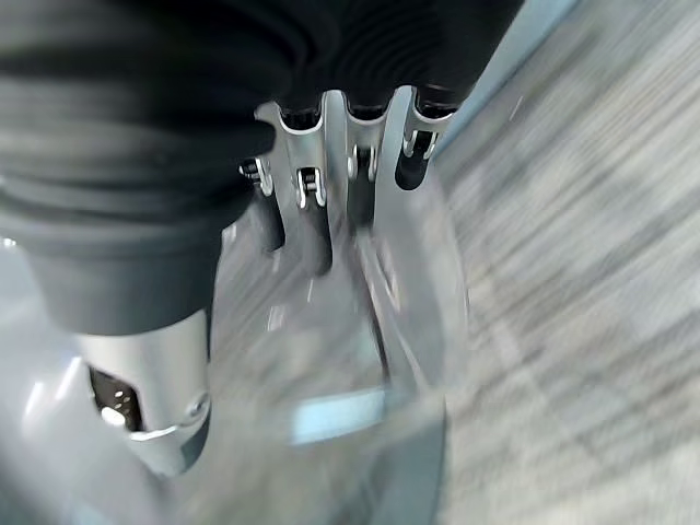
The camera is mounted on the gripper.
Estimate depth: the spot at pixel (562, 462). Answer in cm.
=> Approx. 50.1 centimeters
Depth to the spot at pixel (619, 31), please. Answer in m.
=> Approx. 0.468 meters
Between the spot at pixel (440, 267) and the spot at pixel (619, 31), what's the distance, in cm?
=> Approx. 40.6 centimeters
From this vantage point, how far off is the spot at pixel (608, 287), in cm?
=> Approx. 47.2 centimeters
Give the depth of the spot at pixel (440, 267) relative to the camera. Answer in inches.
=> Approx. 23.5 inches
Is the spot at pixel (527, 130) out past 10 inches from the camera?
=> Yes
